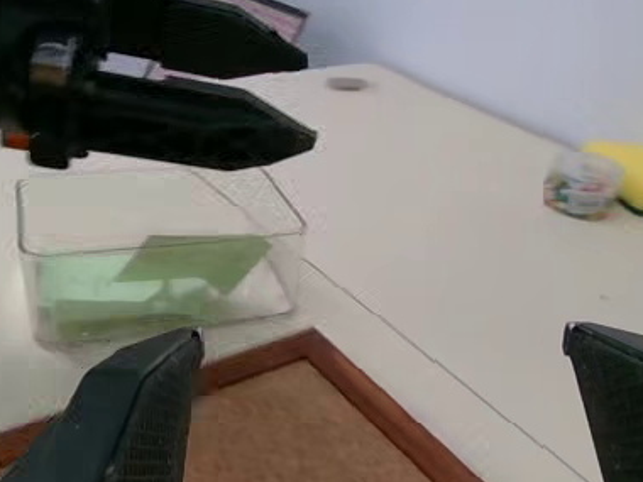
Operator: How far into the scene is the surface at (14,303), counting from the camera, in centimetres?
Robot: Maybe 34.9 centimetres.
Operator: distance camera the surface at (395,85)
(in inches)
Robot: I'd estimate 33.4 inches.
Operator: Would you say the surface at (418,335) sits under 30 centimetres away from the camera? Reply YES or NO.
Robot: NO
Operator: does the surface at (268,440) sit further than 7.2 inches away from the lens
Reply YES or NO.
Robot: YES
